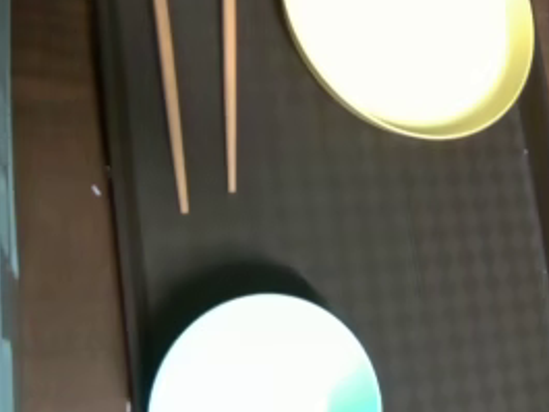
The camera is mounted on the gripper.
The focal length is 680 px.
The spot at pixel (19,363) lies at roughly 329 mm from the camera.
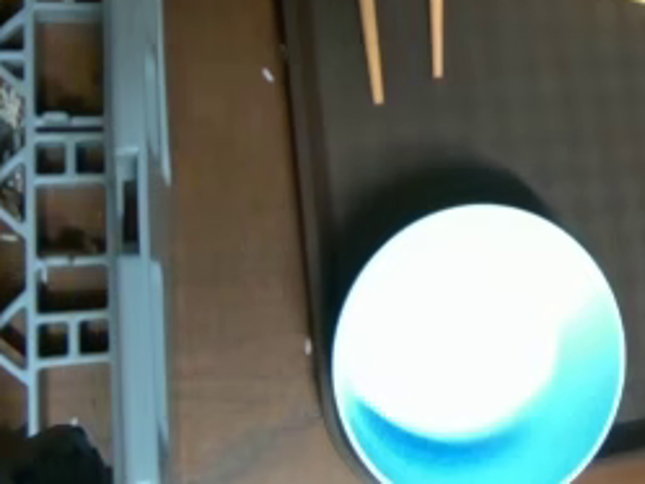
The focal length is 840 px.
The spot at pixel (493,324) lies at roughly 365 mm from the camera.
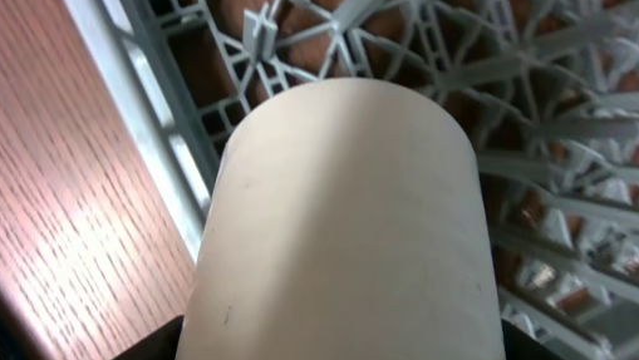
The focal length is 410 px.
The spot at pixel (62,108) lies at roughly 236 mm from the camera.
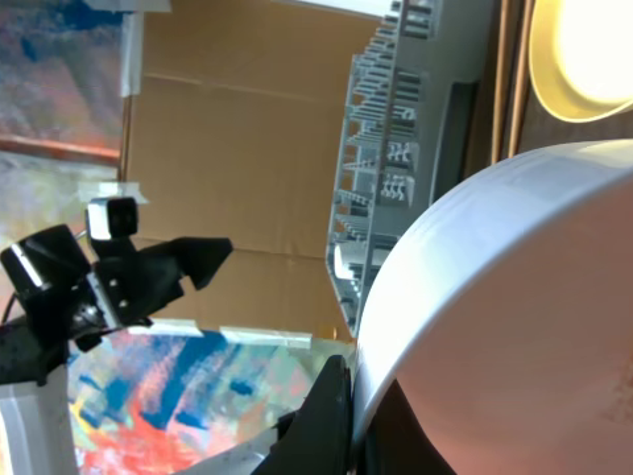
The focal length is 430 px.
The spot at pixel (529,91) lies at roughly 342 mm from the camera.
